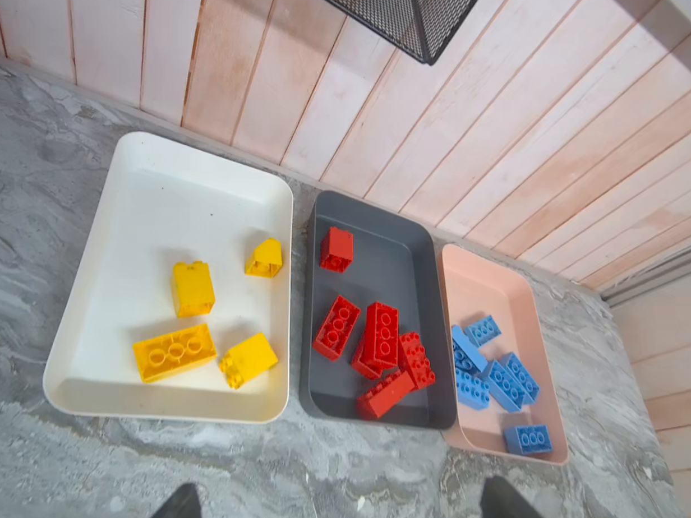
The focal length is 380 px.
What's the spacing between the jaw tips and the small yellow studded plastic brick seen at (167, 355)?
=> Estimated at 28.9cm.
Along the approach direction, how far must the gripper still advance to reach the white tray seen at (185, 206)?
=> Looks like 36.0cm.
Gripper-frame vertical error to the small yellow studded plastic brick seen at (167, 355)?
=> Move the gripper 11.6cm down.
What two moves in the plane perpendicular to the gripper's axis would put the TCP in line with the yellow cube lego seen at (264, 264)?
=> It's 8.0cm left and 8.0cm down in the gripper's frame.
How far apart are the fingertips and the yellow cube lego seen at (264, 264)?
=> approx 34.1cm
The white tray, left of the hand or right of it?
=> Going by the photo, left.
